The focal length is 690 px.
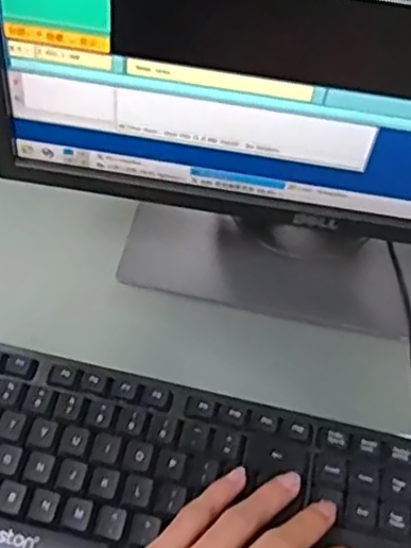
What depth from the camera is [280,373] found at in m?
0.474

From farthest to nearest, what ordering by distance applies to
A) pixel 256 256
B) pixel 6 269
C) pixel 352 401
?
pixel 6 269 → pixel 256 256 → pixel 352 401

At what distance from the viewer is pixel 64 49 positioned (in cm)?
36.7

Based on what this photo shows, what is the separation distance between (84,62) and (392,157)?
17.9cm

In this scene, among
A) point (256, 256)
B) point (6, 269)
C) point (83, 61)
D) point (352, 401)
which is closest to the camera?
point (83, 61)

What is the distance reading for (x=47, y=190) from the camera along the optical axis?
64.1 centimetres

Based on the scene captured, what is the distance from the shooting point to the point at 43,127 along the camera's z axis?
1.344ft

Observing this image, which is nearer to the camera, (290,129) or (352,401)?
(290,129)

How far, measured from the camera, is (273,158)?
0.403 meters

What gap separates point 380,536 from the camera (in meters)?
0.380

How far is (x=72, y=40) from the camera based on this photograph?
0.362 meters

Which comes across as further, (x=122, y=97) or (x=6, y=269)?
(x=6, y=269)

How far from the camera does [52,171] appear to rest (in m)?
0.431

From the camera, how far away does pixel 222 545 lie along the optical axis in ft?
1.114

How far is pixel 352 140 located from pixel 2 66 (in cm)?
19.7

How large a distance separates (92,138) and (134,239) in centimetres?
11.0

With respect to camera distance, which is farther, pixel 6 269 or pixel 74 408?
pixel 6 269

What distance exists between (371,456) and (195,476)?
0.338ft

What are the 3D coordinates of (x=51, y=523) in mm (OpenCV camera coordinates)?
(-83, 134, 371)

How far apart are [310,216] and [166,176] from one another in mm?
92

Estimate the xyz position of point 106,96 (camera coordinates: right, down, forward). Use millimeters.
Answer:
(-55, -100, 386)

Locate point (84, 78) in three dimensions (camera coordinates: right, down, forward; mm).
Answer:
(-67, -108, 379)

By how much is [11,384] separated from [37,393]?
1.7 cm
